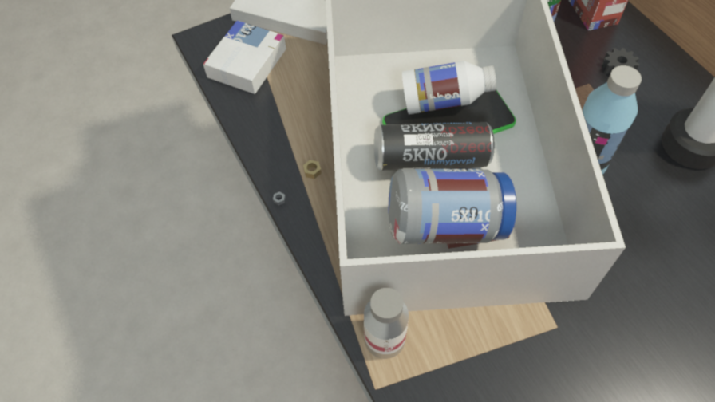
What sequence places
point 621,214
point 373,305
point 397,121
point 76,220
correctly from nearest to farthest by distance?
point 373,305, point 621,214, point 397,121, point 76,220

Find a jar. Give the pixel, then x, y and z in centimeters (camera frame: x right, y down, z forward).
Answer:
(451, 206), at (9.1, 0.5, 62.5)

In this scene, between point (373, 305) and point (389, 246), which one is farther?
point (389, 246)

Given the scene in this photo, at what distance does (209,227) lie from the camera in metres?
1.672

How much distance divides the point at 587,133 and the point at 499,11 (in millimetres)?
252

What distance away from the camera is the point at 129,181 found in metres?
1.753

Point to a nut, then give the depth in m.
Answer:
[310, 165], 0.777 m

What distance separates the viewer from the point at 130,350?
1502 millimetres

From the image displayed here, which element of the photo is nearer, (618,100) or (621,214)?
(618,100)

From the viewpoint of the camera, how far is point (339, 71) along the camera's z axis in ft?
2.821

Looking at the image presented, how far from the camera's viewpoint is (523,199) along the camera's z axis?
750 mm

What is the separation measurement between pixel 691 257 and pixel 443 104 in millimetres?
327

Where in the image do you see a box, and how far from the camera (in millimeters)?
[285,17], 887 millimeters

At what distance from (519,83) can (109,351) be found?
114.9 cm

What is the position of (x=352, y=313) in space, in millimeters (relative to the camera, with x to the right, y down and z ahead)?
(-5, 119, 678)

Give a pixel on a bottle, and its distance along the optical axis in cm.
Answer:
(446,85), 76.1 cm

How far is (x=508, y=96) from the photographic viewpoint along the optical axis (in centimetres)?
83.2

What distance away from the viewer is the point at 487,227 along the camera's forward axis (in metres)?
0.637

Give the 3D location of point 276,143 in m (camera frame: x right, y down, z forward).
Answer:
(-0.101, -0.072, 0.803)

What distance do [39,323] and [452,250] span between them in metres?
1.223

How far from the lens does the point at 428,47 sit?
0.871 m
